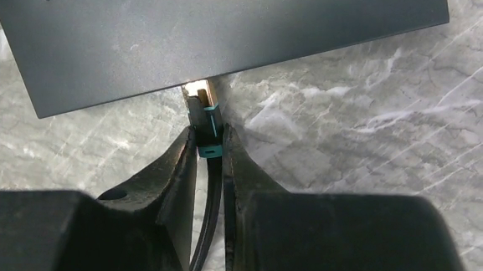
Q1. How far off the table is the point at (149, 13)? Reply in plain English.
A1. It's 2.5 cm up.

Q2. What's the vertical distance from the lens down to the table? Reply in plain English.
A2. It's 13.9 cm up.

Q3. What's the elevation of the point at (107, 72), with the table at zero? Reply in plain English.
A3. It's 2.5 cm up.

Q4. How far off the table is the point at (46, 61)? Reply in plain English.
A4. Its height is 2.6 cm.

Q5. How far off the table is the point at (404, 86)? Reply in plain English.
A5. It's 0.0 cm up.

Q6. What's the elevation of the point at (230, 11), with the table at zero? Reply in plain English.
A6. Its height is 2.4 cm.

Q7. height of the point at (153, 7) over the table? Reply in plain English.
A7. Its height is 2.5 cm.

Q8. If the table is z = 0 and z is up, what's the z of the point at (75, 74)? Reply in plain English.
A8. It's 2.5 cm up.

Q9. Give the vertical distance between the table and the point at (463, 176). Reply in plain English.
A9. Its height is 0.0 cm.

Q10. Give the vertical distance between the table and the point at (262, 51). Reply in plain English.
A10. It's 2.2 cm up.

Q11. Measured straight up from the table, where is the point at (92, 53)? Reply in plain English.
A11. Its height is 2.5 cm.

